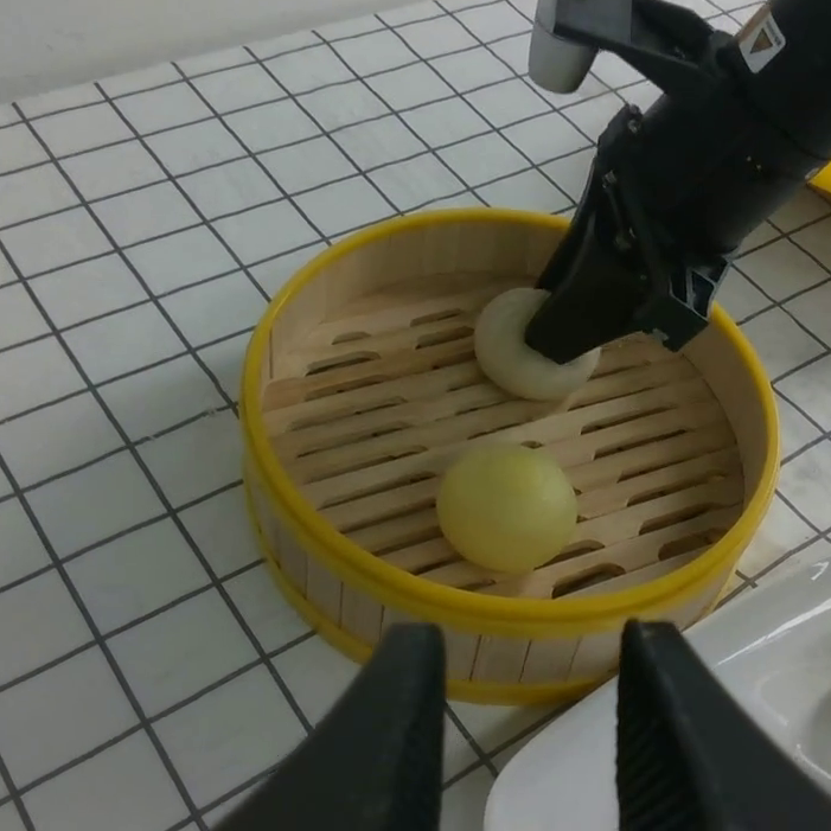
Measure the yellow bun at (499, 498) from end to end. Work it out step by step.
True span ≈ 5.4 cm
Edge pixels: (459, 458), (554, 554)
Span in pixels = √((554 − 459)² + (554 − 458)²) = 135 px
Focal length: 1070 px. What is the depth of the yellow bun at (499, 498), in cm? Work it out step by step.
Depth = focal length × true span / span in pixels = 1070 × 5.4 / 135 = 42.8 cm
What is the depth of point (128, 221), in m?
0.575
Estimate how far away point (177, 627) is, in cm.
42.9
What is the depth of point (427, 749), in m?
0.098
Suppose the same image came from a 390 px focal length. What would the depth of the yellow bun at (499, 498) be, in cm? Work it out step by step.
Depth = focal length × true span / span in pixels = 390 × 5.4 / 135 = 15.6 cm
